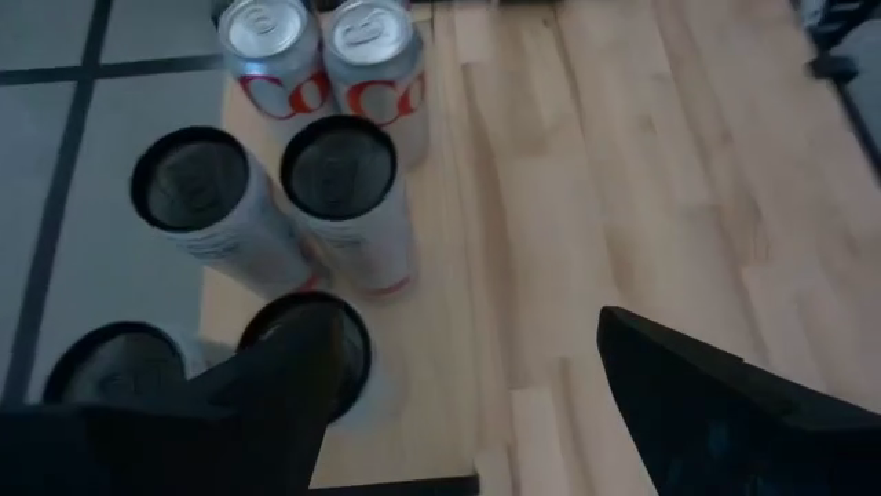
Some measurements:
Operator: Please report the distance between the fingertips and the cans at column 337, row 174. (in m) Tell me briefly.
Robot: 0.12 m away.
